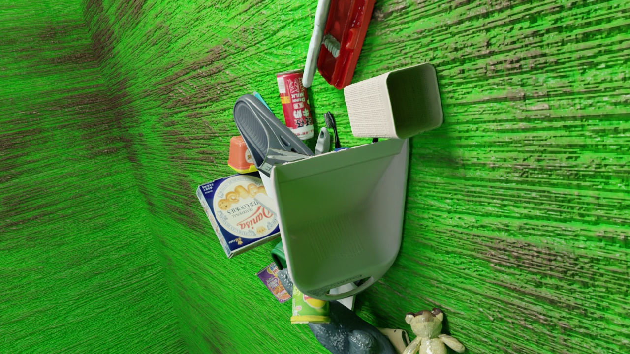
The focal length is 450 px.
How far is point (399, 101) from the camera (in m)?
0.601
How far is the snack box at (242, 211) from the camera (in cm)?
108.0
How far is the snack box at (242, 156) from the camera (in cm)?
108.6
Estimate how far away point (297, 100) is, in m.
0.854
